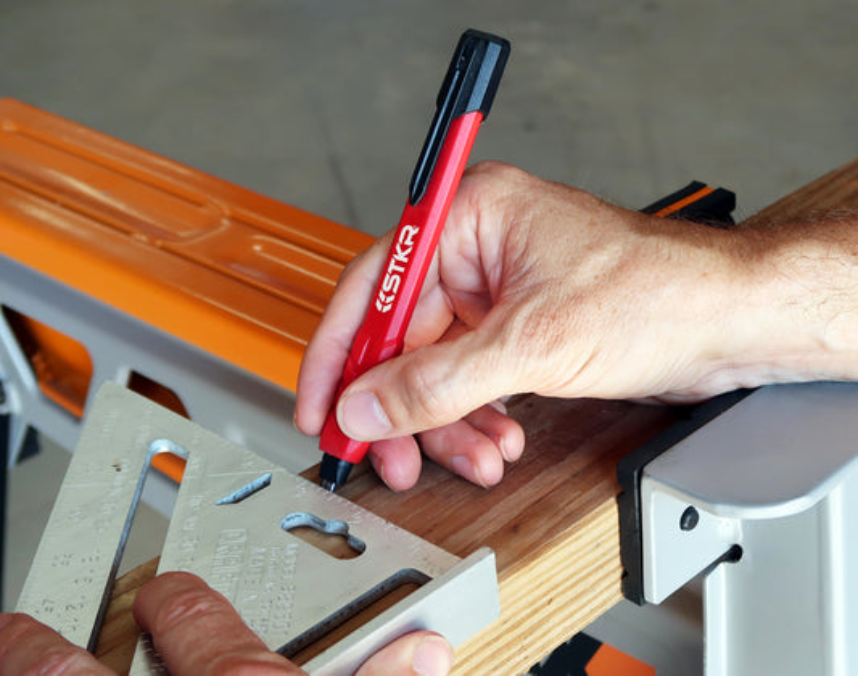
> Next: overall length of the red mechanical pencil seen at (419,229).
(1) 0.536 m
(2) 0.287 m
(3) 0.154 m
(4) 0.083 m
(3) 0.154 m
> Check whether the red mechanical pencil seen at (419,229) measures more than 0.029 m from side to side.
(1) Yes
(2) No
(2) No
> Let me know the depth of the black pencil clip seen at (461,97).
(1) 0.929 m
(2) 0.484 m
(2) 0.484 m
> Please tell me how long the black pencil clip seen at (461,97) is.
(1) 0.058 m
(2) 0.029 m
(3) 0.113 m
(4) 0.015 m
(1) 0.058 m
